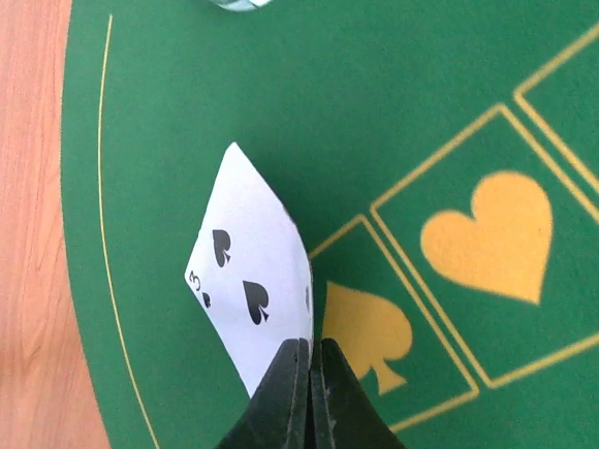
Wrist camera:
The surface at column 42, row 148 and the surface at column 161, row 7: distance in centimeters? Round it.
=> 12 centimeters
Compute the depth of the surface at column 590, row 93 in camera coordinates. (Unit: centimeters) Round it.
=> 8 centimeters
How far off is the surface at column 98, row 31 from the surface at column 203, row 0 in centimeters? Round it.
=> 7 centimeters
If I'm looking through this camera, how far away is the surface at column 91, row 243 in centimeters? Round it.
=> 20 centimeters
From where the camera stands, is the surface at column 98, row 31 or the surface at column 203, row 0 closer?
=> the surface at column 203, row 0
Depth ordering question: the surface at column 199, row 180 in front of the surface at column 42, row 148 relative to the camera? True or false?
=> true
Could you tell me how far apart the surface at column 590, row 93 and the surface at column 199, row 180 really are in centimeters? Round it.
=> 12 centimeters
